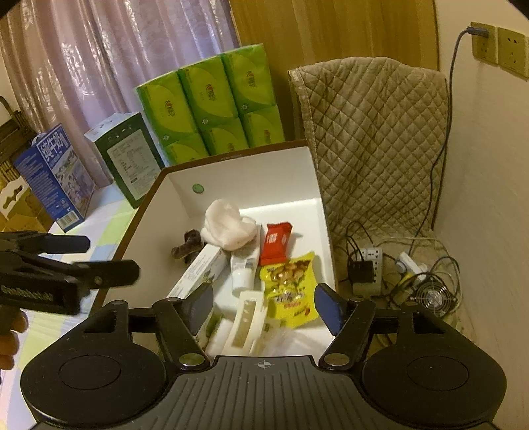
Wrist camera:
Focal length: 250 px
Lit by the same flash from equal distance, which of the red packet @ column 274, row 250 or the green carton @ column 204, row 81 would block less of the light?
The red packet
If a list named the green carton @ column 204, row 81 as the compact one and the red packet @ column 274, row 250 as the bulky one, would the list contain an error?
Yes
